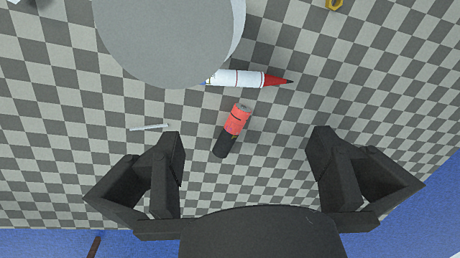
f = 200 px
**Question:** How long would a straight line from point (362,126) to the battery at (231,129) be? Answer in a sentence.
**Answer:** I'd say 0.186 meters.

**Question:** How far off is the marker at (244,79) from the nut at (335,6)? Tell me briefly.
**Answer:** About 0.104 meters, straight-line.

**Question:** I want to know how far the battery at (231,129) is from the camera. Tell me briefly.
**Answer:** Looks like 0.224 meters.

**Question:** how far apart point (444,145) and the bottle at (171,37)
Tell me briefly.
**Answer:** Roughly 0.452 meters.

